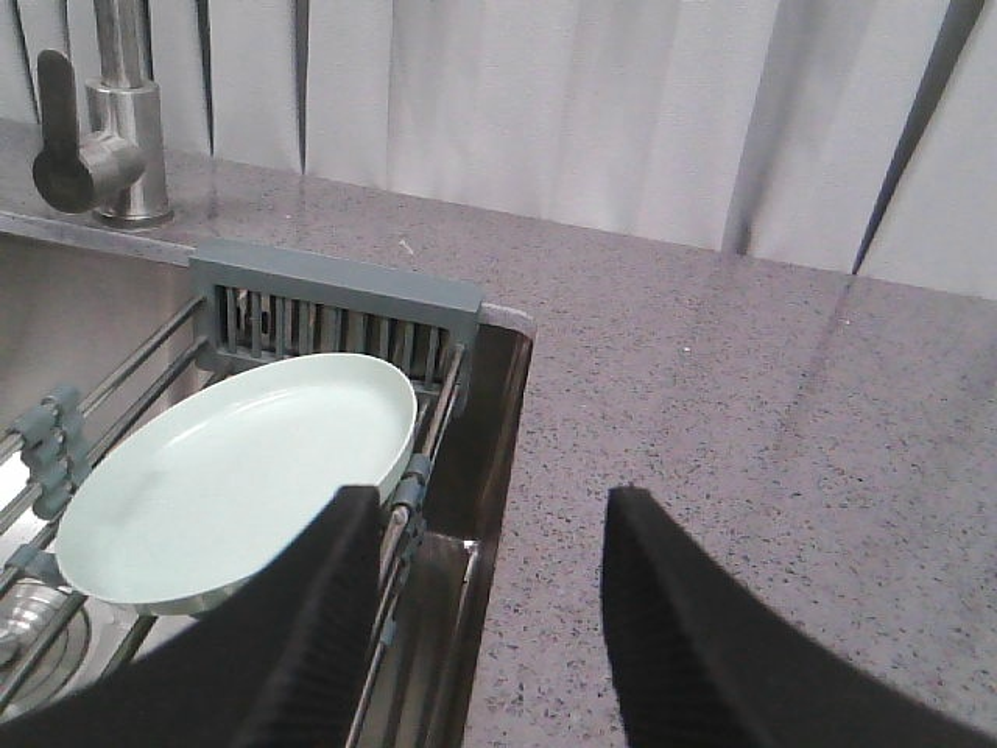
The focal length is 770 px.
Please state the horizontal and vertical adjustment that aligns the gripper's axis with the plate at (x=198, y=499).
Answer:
It's 6.1 inches to the left and 5.9 inches down in the gripper's frame.
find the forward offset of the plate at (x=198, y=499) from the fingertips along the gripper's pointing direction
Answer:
About 9.9 inches, forward only.
